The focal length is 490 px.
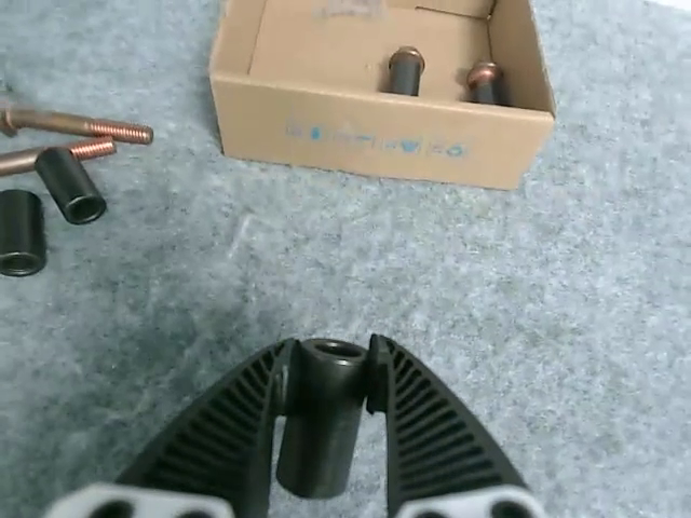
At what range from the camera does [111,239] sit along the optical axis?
21.9cm

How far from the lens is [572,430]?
0.647 feet

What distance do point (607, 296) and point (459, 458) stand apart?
178 millimetres

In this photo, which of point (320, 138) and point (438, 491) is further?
point (320, 138)

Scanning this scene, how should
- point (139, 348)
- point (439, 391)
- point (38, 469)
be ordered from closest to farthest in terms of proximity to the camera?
point (439, 391) < point (38, 469) < point (139, 348)

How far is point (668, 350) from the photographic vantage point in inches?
8.71

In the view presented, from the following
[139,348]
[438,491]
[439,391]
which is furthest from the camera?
[139,348]

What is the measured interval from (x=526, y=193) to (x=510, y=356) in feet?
0.312

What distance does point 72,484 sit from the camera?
0.550ft

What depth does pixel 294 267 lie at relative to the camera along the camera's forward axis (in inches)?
8.74

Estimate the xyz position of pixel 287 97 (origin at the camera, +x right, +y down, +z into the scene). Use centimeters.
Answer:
(-3.1, -7.1, 21.2)

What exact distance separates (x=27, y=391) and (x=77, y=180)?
0.302ft

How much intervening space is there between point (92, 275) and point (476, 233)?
0.582 feet

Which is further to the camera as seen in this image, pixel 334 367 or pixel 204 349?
pixel 204 349

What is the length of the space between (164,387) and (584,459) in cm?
16.6

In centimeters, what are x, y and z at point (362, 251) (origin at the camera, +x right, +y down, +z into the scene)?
(0.2, -0.4, 23.0)

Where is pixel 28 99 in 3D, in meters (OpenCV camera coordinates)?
(-0.173, -0.084, 0.255)

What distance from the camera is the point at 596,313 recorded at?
0.227 metres

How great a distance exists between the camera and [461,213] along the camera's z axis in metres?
0.249

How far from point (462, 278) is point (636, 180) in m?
0.128

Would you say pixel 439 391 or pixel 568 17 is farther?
pixel 568 17

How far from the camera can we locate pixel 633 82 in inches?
12.58

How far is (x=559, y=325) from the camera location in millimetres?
222
